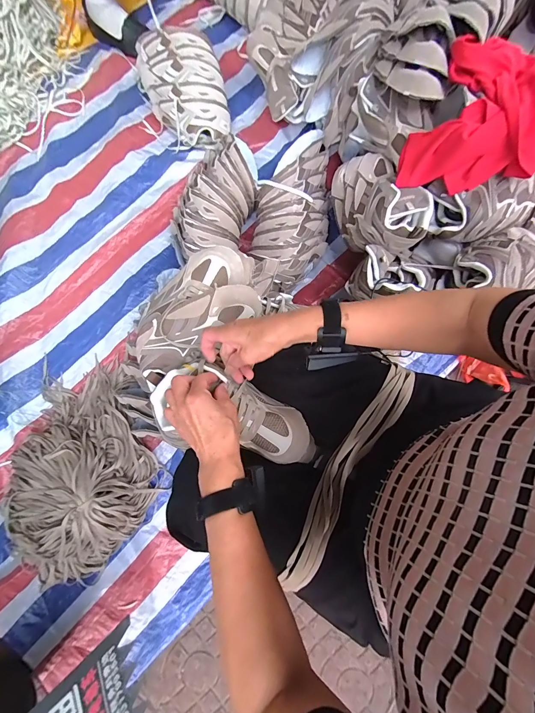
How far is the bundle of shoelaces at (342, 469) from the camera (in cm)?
45.4
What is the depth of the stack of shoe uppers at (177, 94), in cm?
86.1
